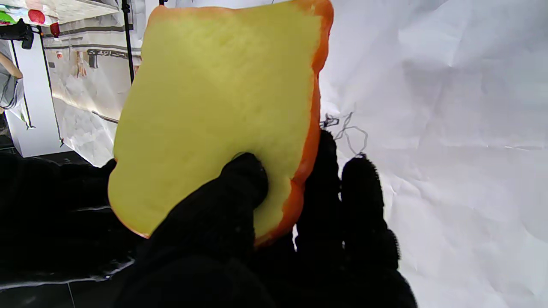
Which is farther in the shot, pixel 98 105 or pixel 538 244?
pixel 98 105

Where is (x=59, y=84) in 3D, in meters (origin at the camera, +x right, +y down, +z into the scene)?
(-2.118, -0.800, 2.332)

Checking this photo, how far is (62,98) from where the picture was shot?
2.357 meters

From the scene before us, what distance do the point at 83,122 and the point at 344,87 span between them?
2.258 metres

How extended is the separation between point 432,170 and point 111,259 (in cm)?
69.9

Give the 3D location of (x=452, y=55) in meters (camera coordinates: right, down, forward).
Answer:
(0.478, -0.281, 0.603)

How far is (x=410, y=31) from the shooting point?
65.5 centimetres

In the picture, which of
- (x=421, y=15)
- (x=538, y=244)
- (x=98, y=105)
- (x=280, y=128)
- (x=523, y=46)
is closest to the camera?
(x=280, y=128)

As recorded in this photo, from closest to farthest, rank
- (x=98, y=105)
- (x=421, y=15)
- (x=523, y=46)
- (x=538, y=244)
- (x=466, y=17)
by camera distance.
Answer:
1. (x=538, y=244)
2. (x=523, y=46)
3. (x=466, y=17)
4. (x=421, y=15)
5. (x=98, y=105)

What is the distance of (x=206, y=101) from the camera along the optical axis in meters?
0.120

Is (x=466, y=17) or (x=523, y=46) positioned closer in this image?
(x=523, y=46)

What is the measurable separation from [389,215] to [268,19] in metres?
0.675

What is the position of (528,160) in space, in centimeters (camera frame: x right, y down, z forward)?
(56.6, -0.8, 50.0)

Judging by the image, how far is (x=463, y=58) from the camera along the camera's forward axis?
0.589 metres

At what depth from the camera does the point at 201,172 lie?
11.2 centimetres

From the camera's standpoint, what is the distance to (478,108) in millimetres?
564

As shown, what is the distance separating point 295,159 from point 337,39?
2.438ft

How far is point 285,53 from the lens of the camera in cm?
11.7

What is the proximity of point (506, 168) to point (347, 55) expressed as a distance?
496mm

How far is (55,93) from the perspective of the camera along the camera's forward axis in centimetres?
246.0

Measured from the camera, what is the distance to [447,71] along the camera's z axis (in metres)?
0.610

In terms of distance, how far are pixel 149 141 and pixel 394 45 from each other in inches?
30.79

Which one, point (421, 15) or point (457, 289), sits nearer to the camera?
point (457, 289)
